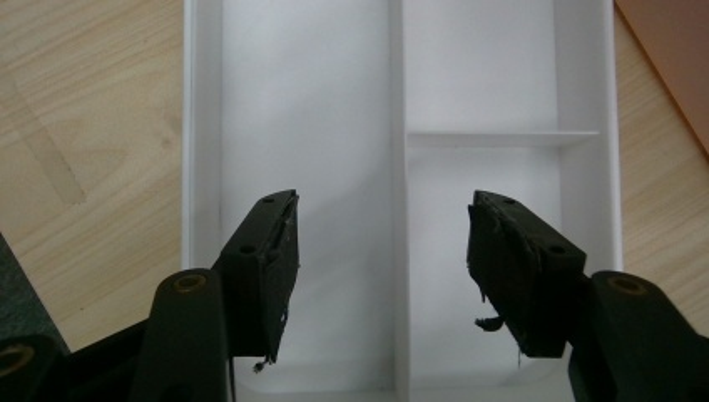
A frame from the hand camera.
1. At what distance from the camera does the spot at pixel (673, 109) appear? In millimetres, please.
The spot at pixel (673, 109) sits about 164 mm away.
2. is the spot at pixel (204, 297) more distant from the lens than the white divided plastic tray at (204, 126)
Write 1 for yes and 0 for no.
0
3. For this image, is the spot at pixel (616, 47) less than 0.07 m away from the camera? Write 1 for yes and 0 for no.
0
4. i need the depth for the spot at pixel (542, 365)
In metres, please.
Depth: 0.157 m.
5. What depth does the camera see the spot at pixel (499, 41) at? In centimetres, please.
The spot at pixel (499, 41) sits about 16.1 cm away.
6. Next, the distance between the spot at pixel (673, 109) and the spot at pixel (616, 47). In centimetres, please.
Somewhere around 3.8 cm.
